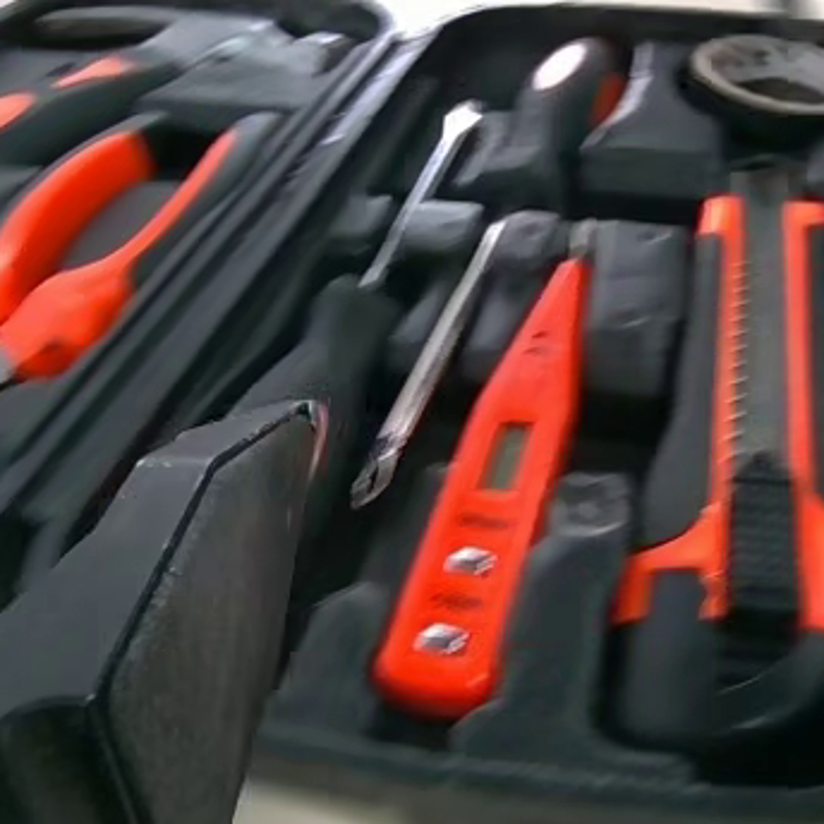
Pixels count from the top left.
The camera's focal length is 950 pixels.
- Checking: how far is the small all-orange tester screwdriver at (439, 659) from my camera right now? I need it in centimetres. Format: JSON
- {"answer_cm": 13.5}
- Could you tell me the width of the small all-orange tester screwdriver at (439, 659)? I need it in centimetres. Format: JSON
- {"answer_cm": 1.8}
